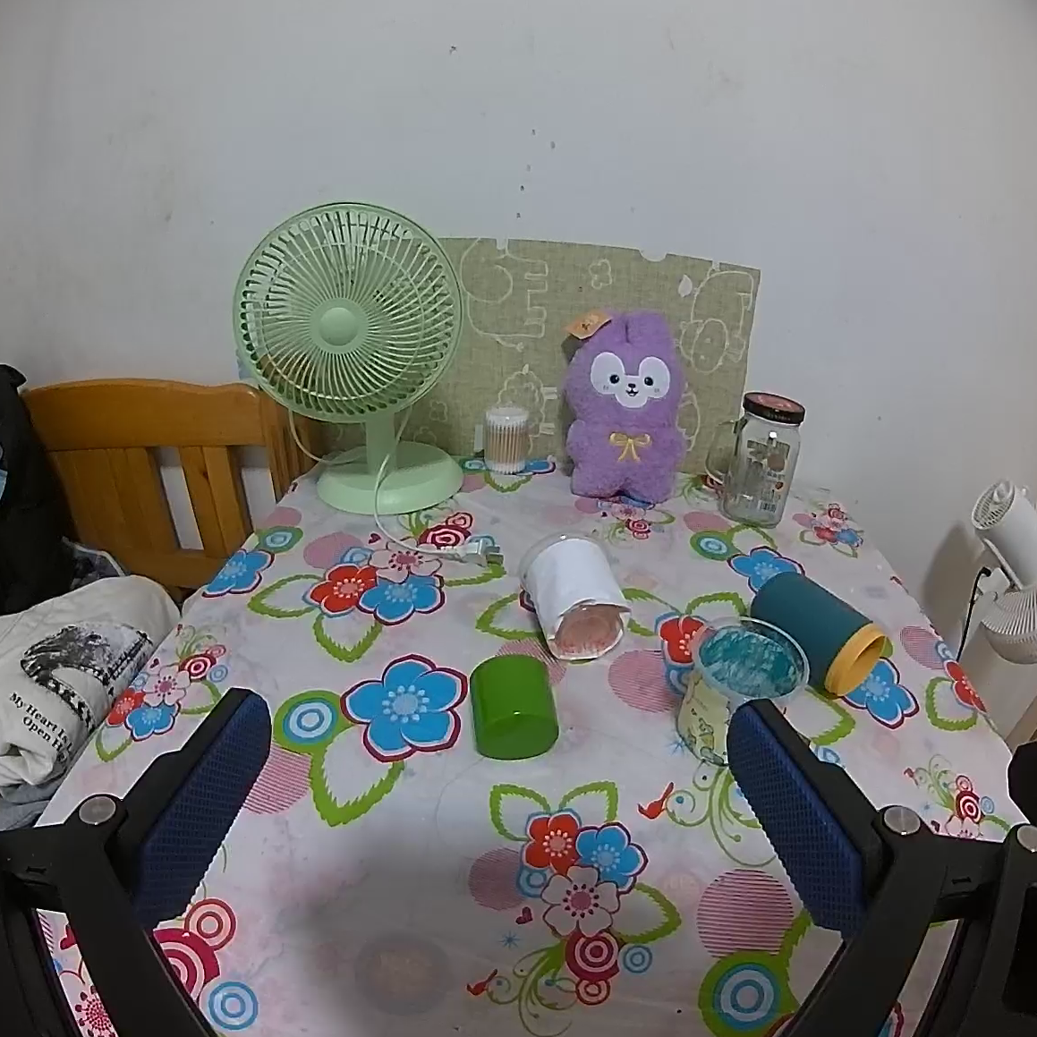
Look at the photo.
Moving sideways at a steady speed, the green fan near x=347, y=301 would exit the picture quickest by heading which way, right or left?
Answer: left
If the image is given a quarter turn counterclockwise, would the purple plush toy near x=625, y=443 end up above or below the green fan near x=347, y=301?
Answer: above
For which would a laser rangefinder at the camera measure a shorter light flight time: the green fan near x=347, y=301 or the cotton-swab jar near x=506, y=423?
Answer: the green fan
